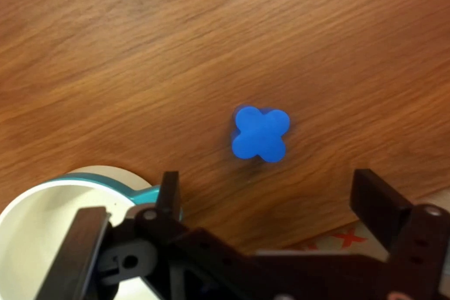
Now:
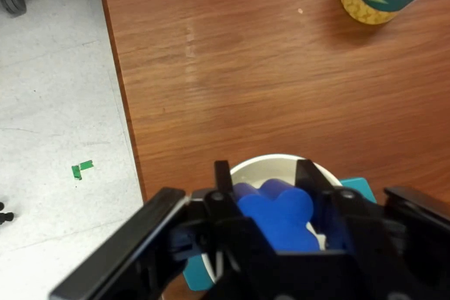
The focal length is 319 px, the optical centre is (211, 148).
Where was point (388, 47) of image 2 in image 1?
out of view
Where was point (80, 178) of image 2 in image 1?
hidden
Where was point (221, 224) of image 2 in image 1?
on the gripper
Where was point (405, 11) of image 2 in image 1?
out of view
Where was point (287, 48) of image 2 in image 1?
[83, 23]
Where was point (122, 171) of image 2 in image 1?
hidden
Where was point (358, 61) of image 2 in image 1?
[174, 21]
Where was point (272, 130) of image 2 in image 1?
[91, 129]
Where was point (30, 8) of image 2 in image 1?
out of view
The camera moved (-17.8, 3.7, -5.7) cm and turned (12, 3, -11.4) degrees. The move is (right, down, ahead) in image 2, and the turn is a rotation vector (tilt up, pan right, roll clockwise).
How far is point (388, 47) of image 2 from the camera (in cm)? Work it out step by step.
Match in image 1: out of view, so can't triangulate
Depth by eye: about 32.7 cm
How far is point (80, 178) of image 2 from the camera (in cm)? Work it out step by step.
Match in image 1: hidden, so can't triangulate
Depth by eye: about 106.7 cm
